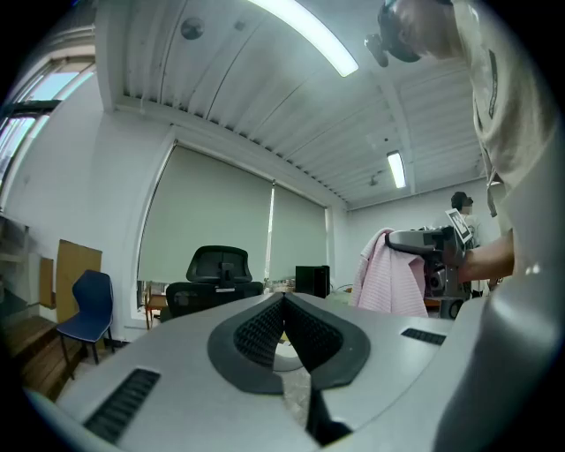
Tell me the distance from the viewpoint to the spot located at <388, 274>. Measure in feet. About 0.5 feet.
How far off is the spot at pixel <221, 204> from whoever took this picture? Measure in feet. About 5.9 feet.
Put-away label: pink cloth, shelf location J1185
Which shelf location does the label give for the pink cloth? J1185
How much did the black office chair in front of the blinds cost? The photo can't tell us what the office chair cost.
What's nearer the camera in this picture, the chair located at <216, 278> or the spot at pixel <261, 149>? The chair located at <216, 278>.
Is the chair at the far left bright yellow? No, the chair at the far left is dark blue.
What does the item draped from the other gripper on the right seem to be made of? Woven fabric
